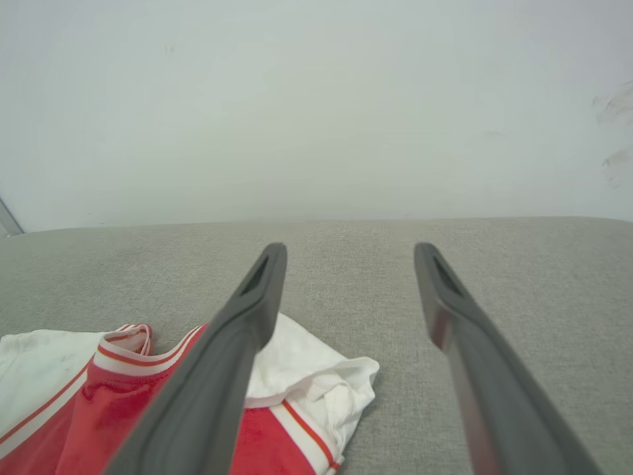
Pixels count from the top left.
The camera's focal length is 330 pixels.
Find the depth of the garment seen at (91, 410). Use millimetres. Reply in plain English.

In camera coordinates, the garment seen at (91, 410) has a depth of 212 millimetres.

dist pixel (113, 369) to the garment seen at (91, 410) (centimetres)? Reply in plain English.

The segment joining pixel (113, 369) and the garment seen at (91, 410) has a length of 2.7 centimetres.

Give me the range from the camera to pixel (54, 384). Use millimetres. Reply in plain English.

Seen from the camera, pixel (54, 384) lies at a depth of 273 millimetres.

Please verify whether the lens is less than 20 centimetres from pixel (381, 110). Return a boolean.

false

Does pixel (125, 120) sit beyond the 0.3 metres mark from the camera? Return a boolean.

true

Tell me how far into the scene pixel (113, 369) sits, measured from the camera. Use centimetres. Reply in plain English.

Pixel (113, 369) has a depth from the camera of 23.0 centimetres.

